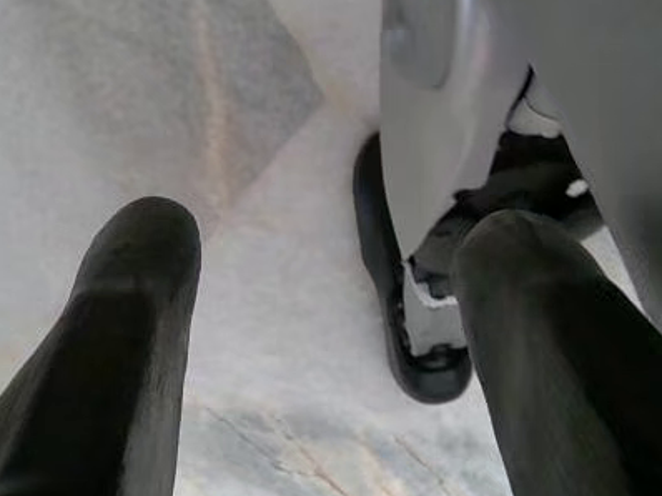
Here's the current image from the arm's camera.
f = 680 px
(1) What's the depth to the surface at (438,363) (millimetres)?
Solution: 485 mm, roughly.
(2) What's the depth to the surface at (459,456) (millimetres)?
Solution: 553 mm, roughly.
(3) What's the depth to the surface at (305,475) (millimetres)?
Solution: 555 mm, roughly.
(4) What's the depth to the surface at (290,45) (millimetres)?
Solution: 499 mm, roughly.
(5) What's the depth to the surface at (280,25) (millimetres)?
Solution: 496 mm, roughly.
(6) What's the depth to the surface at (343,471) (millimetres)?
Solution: 554 mm, roughly.
